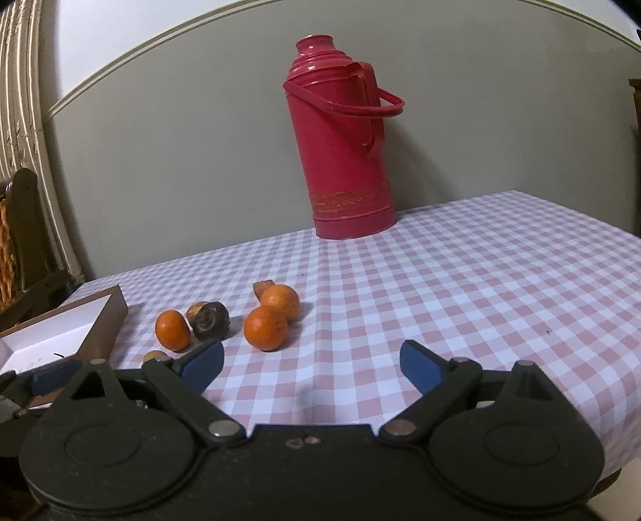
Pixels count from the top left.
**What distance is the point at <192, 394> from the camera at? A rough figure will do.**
7 centimeters

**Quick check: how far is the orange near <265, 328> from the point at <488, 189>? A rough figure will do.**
58 centimeters

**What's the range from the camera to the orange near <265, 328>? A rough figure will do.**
24 centimeters

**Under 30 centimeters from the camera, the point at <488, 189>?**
no

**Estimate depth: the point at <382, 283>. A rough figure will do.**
31 centimeters

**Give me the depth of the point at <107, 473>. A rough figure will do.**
3 centimeters

